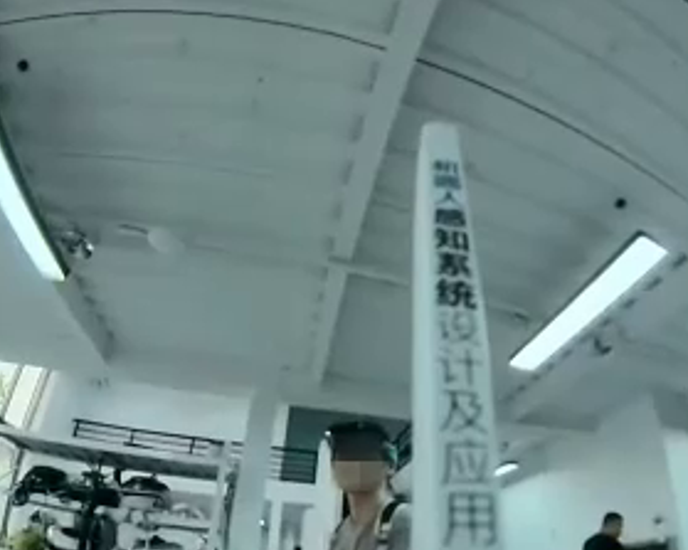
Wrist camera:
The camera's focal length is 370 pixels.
The point at [684, 405] is at a depth of 2.69 m.
Seen from the camera, the point at [122, 358] lies at a depth of 3.12 m.
From the viewpoint of this photo, the point at [630, 467] is 2.57 m away.
